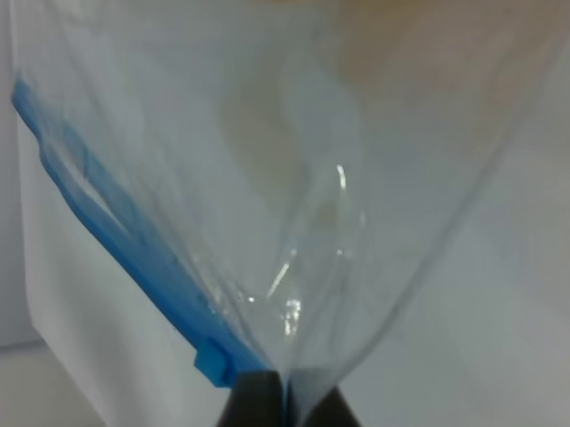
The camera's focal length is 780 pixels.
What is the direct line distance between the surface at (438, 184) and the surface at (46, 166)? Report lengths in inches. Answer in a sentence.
The surface at (438, 184) and the surface at (46, 166) are 15.6 in apart.
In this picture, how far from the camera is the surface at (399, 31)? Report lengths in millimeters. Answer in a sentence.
From the lens, the surface at (399, 31) is about 250 mm away.
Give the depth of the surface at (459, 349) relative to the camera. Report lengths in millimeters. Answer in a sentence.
The estimated depth of the surface at (459, 349) from the camera is 240 mm.
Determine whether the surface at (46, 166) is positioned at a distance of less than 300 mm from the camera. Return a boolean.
false
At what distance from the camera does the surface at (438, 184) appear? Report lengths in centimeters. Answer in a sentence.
The surface at (438, 184) sits 24.2 cm from the camera.
